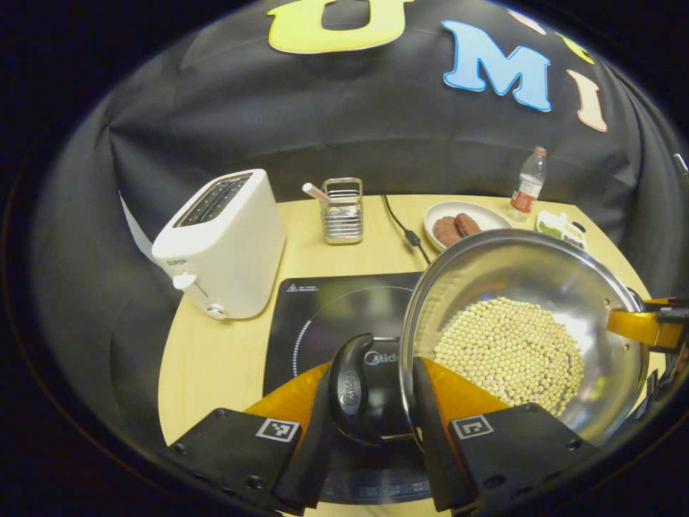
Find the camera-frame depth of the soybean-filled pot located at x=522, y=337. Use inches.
6.9 in
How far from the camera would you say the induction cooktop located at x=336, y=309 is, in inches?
10.8 in
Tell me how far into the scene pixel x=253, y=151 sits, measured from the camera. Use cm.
45.6 cm
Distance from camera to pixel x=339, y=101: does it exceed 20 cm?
Yes
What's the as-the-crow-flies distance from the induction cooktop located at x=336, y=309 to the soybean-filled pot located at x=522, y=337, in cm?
22.3 cm
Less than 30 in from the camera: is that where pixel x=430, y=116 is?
Yes
